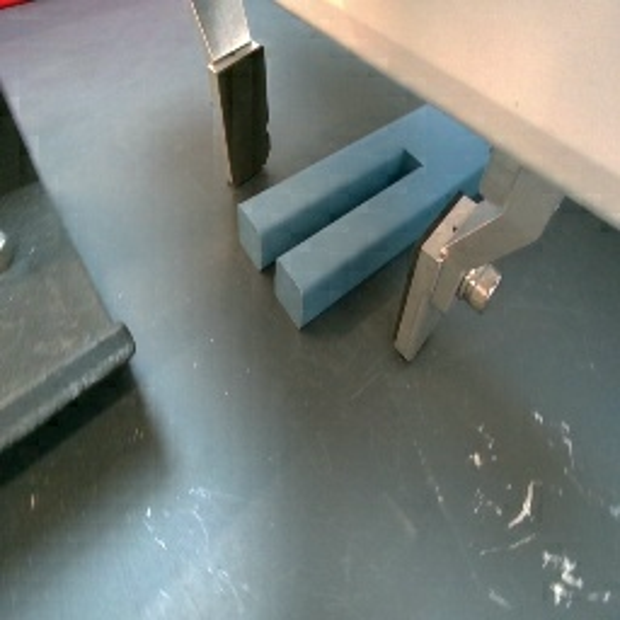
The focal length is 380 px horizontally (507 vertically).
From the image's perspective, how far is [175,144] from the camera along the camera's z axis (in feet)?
0.584

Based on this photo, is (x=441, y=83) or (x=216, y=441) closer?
(x=441, y=83)

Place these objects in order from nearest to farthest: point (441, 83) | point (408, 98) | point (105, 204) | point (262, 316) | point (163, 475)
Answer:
point (441, 83)
point (163, 475)
point (262, 316)
point (105, 204)
point (408, 98)

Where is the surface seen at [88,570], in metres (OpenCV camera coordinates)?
(-0.054, 0.049, 0.094)

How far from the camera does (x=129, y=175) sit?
0.542 ft

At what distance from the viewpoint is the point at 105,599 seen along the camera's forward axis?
9.2cm

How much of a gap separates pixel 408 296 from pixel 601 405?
3.00 inches

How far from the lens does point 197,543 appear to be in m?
0.099

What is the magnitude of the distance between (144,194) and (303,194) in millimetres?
70

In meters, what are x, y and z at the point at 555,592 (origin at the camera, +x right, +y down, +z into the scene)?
(0.067, 0.057, 0.100)

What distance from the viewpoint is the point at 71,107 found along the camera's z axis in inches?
7.31

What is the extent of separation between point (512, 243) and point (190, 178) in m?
0.131

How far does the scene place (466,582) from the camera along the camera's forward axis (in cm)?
9.9

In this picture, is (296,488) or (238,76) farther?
(238,76)

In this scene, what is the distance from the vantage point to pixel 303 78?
21.5cm

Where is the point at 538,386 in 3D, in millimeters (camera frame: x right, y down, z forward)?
(82, 20, 130)

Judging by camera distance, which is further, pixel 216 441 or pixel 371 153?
pixel 371 153

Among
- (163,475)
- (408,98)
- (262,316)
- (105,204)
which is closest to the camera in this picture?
(163,475)

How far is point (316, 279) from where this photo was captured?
0.125 meters

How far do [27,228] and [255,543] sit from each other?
0.386ft

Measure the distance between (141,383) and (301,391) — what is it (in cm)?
5.1

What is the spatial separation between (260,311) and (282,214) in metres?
0.028

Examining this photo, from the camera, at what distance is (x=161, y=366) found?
12.2 cm
